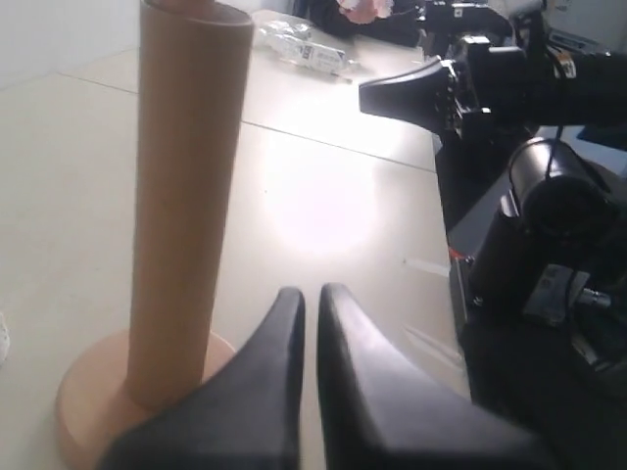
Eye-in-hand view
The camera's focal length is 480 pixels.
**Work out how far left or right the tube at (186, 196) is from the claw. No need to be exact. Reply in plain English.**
Should be 62 mm left.

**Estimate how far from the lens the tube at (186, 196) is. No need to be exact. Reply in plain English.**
The camera is 233 mm from the tube at (186, 196).

